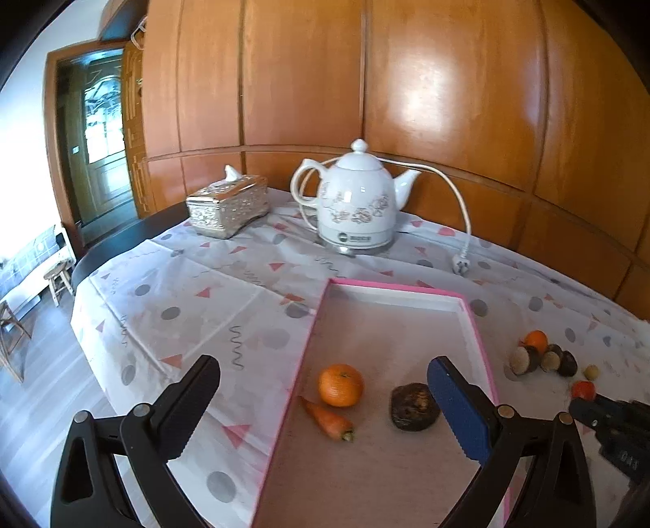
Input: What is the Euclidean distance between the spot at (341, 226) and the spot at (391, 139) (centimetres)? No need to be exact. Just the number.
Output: 24
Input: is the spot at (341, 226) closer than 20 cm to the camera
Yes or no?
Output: no
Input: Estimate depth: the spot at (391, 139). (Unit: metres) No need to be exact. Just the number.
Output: 0.46
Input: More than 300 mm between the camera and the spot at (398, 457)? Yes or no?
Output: no
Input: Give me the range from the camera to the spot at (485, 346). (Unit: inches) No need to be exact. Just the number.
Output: 10
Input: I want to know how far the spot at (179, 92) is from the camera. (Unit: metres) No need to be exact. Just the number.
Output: 0.62
